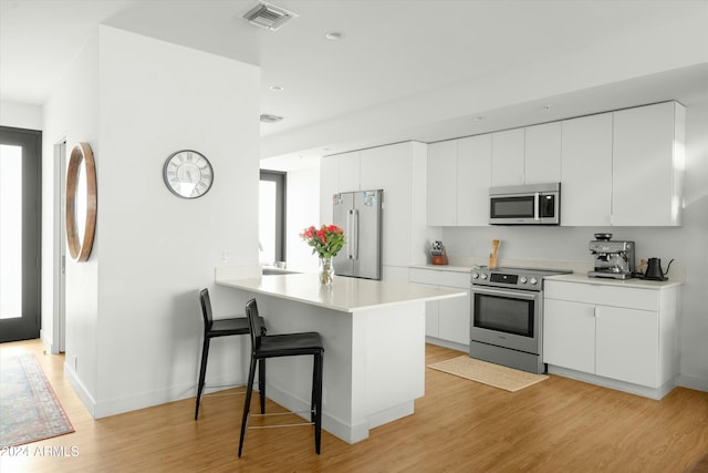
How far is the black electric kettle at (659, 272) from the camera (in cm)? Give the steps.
Edges: (643, 277), (674, 259)
Physical size: about 30.3 cm
Size in pixels = sqrt((674 - 643)^2 + (277 - 259)^2) = 36 px
Focal length: about 480 px
Depth = focal length * physical size / size in pixels = 480 * 30.3 / 36 = 404.0 cm
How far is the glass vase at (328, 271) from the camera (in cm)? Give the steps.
Edges: (327, 257), (326, 285)
Physical size: about 20.5 cm
Size in pixels = sqrt((327 - 326)^2 + (285 - 257)^2) = 28 px
Depth = focal length * physical size / size in pixels = 480 * 20.5 / 28 = 351.4 cm
